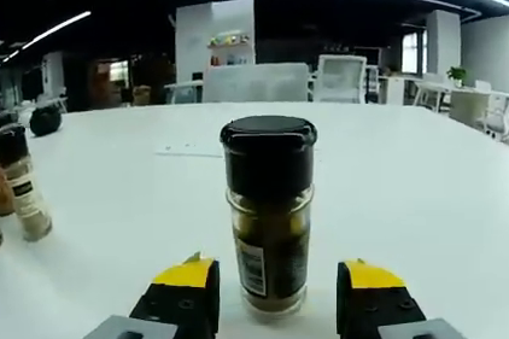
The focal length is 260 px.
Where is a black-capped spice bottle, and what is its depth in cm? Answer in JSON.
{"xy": [268, 215], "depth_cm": 9.7}
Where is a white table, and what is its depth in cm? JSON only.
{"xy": [464, 215], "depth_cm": 20.5}
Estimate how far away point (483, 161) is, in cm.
33.8
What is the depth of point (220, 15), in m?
3.75
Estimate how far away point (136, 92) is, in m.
4.69
